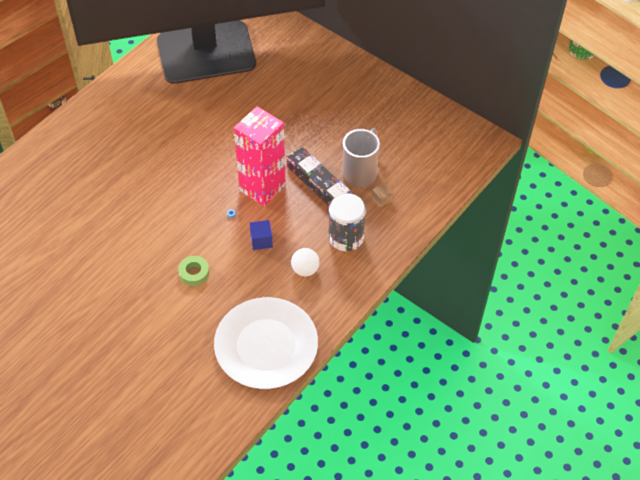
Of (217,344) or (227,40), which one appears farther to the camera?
(227,40)

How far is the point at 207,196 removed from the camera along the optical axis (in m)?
2.269

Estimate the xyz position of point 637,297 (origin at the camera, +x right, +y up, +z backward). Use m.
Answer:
(0.862, -0.156, -2.848)

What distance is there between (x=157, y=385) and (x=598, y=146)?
6.097 feet

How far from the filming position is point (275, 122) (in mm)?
2115

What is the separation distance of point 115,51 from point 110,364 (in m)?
2.020

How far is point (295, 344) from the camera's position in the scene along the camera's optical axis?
2060 millimetres

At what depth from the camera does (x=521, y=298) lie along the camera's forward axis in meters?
3.219

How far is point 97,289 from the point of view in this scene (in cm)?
213.4

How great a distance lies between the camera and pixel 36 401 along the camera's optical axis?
199.2cm

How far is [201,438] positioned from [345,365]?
1172 mm

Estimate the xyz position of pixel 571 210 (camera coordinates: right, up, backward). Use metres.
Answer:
(0.818, 0.096, -3.410)

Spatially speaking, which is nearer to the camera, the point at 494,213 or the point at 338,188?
the point at 338,188

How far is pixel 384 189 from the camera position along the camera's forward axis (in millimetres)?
2244

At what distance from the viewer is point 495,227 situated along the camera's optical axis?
2.658 m

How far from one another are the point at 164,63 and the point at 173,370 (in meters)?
0.809

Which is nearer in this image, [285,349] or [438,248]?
[285,349]
